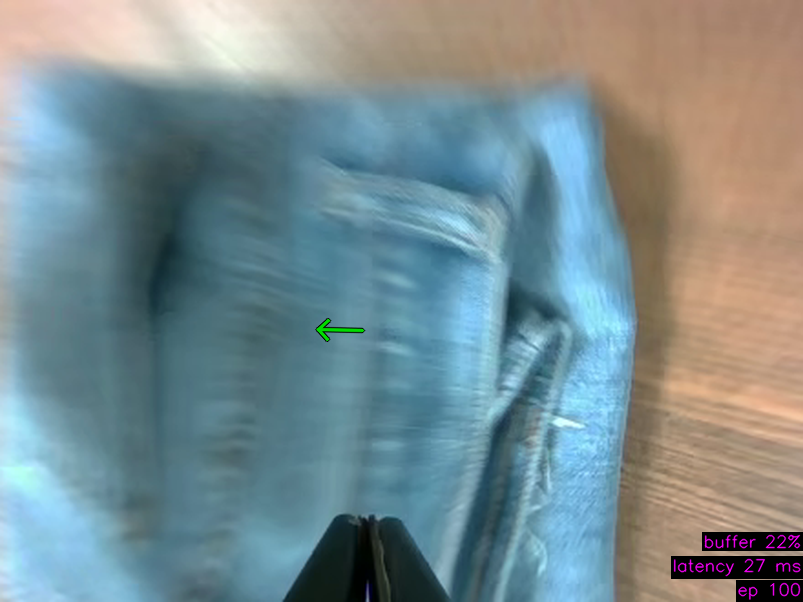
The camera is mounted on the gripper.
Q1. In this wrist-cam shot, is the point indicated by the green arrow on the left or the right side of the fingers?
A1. left

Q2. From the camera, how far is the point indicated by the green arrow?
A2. 22.2 centimetres

